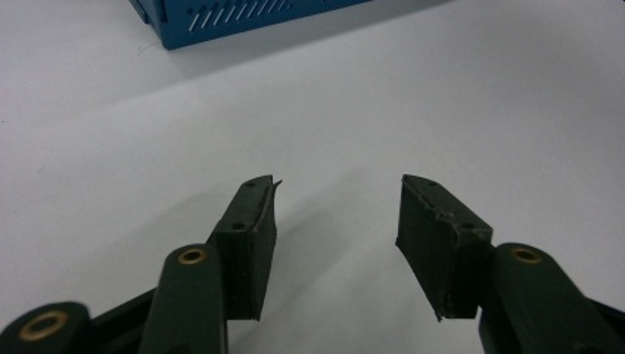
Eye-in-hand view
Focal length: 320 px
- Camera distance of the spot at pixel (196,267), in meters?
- 0.063 m
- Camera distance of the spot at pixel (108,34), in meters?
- 0.157 m
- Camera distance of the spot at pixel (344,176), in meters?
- 0.145 m
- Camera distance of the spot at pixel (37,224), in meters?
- 0.109 m
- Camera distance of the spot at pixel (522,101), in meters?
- 0.203 m
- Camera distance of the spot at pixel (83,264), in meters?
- 0.106 m
